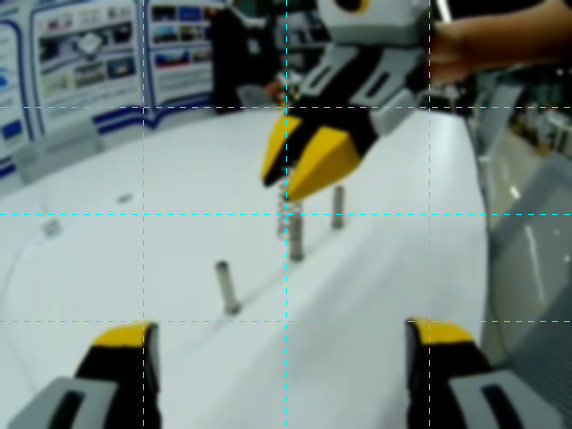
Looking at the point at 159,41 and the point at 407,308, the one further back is the point at 159,41.
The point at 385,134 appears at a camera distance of 14.5 cm.
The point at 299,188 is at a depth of 14.7 cm.
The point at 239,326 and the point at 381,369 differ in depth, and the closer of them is the point at 381,369.
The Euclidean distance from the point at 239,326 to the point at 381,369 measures 13.1 cm.
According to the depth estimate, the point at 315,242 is 33.1 cm from the camera.
